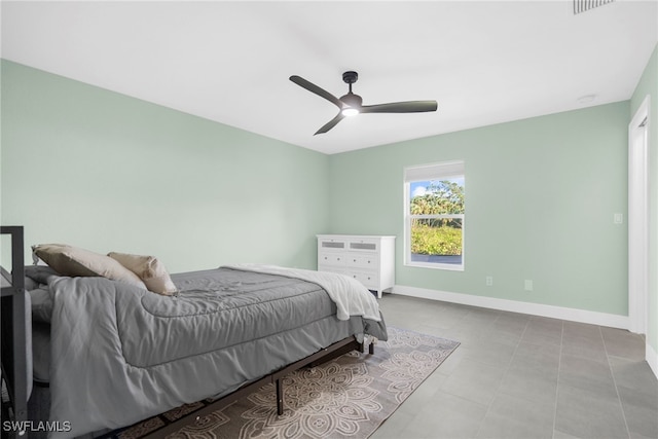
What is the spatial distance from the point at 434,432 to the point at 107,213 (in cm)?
338

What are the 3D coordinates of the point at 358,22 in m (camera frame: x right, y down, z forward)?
(0.20, -1.33, 2.12)

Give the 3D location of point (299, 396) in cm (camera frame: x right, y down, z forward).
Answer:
(-19, 116, 206)

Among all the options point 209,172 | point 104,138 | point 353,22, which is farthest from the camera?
point 209,172

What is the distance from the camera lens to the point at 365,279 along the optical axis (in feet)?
16.2

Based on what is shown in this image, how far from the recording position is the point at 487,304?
4.25 metres

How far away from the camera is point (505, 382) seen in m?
2.25

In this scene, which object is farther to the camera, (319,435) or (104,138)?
(104,138)

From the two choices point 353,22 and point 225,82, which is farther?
point 225,82

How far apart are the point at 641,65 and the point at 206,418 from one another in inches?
168

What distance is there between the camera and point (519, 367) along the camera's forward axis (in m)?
2.49

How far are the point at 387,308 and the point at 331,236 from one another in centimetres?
163

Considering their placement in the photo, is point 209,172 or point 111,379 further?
point 209,172

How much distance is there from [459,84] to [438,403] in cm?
275

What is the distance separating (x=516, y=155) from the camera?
4.06 meters

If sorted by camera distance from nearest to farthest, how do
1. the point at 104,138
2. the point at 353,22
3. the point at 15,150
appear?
the point at 353,22
the point at 15,150
the point at 104,138

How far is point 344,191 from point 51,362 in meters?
4.94

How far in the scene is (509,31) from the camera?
222 centimetres

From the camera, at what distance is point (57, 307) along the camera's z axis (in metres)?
1.19

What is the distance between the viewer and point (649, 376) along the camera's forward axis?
2.31 metres

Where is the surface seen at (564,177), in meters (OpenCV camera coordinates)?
(2.81, -0.50, 3.75)

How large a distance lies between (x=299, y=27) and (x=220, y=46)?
68 cm

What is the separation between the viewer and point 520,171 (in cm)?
404
